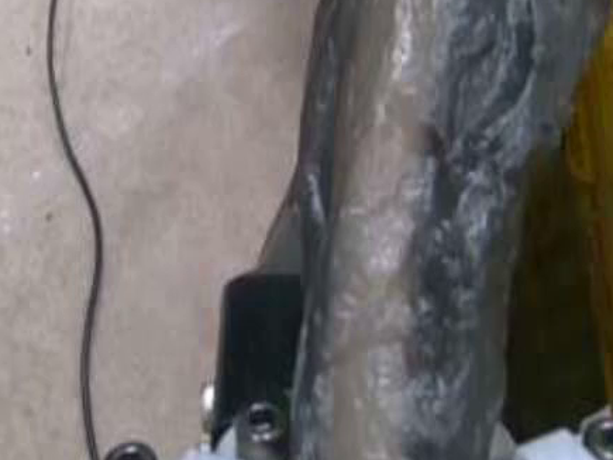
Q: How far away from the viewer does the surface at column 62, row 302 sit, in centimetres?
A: 58.5 centimetres or so.
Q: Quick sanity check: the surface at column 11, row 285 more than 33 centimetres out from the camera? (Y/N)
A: Y
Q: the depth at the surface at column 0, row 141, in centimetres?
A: About 67.6 centimetres.
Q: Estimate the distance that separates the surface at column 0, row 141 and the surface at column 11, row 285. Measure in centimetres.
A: My estimate is 14.3 centimetres.
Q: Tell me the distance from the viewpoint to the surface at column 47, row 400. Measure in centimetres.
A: 53.9 centimetres or so.
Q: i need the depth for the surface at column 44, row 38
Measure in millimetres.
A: Somewhere near 759 millimetres.
